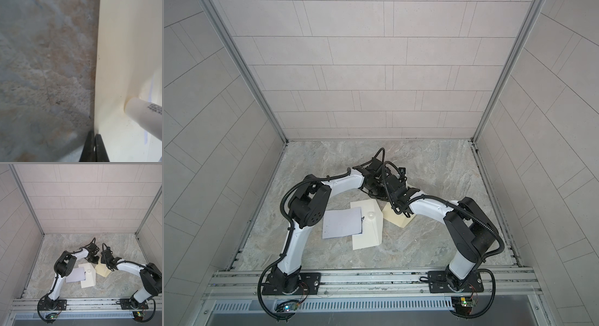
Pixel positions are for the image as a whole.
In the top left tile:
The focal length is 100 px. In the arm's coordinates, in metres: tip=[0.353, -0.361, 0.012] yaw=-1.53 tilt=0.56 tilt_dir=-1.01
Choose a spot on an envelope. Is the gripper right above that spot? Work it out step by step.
Envelope: pixel (131, 54)
Spot straight below the gripper: (90, 135)
Error right in the image ≈ 0.044 m
Error up in the image ≈ 0.071 m
Image right, in the arm's axes = (cos(yaw), sin(yaw)) = (cos(-1.53), sin(-1.53)) = (0.041, -0.999)
Image up, in the arm's axes = (-sin(yaw), cos(yaw)) = (0.999, 0.041)
Move = error right * image right + error up * image up = 0.044 * (0.041, -0.999) + 0.071 * (0.999, 0.041) = (0.073, -0.041) m
Goal = tip + move = (0.353, -0.361) + (0.073, -0.041) = (0.426, -0.402) m
Distance to move = sqrt(0.073^2 + (-0.041)^2) = 0.084 m
Lined up (within 0.02 m)? 0.084 >= 0.02, so no
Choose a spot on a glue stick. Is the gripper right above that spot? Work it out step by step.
Glue stick: pixel (161, 116)
Spot straight below the gripper: (90, 135)
Error right in the image ≈ 0.046 m
Error up in the image ≈ 0.024 m
Image right, in the arm's axes = (cos(yaw), sin(yaw)) = (cos(-1.53), sin(-1.53)) = (0.041, -0.999)
Image up, in the arm's axes = (-sin(yaw), cos(yaw)) = (0.999, 0.041)
Move = error right * image right + error up * image up = 0.046 * (0.041, -0.999) + 0.024 * (0.999, 0.041) = (0.026, -0.045) m
Goal = tip + move = (0.353, -0.361) + (0.026, -0.045) = (0.379, -0.406) m
Distance to move = sqrt(0.026^2 + (-0.045)^2) = 0.052 m
Lined up (within 0.02 m)? 0.052 >= 0.02, so no
